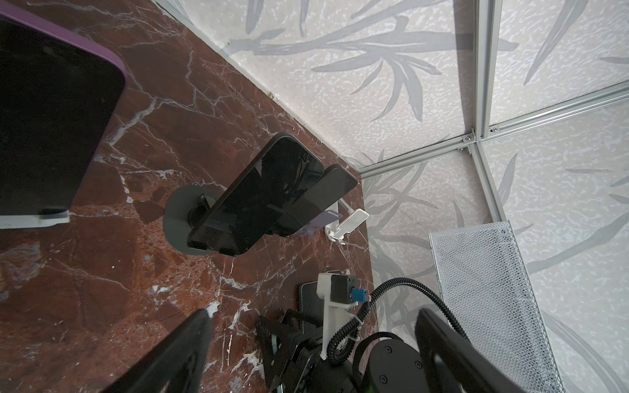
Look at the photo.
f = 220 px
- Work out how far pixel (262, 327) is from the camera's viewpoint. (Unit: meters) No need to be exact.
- Approximately 0.31 meters
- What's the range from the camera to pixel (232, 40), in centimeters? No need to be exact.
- Approximately 39 centimeters
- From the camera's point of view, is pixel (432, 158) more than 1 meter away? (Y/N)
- N
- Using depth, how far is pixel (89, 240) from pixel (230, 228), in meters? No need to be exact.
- Approximately 0.12 meters
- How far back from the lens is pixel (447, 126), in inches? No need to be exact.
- Approximately 26 inches
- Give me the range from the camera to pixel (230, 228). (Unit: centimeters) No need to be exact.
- Approximately 23 centimeters
